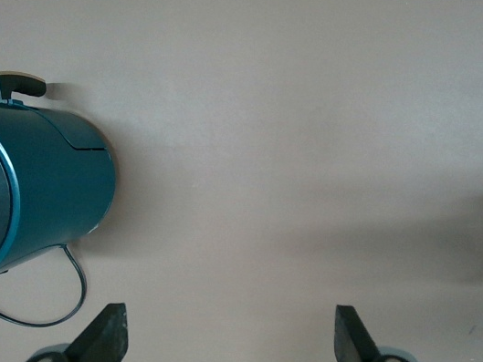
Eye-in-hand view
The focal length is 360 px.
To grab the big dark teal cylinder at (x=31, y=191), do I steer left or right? left
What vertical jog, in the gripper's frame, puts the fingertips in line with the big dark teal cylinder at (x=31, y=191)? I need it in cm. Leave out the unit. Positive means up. 4.6
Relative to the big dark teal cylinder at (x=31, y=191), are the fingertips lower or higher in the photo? lower
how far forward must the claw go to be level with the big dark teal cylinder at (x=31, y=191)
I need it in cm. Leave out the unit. 23.7
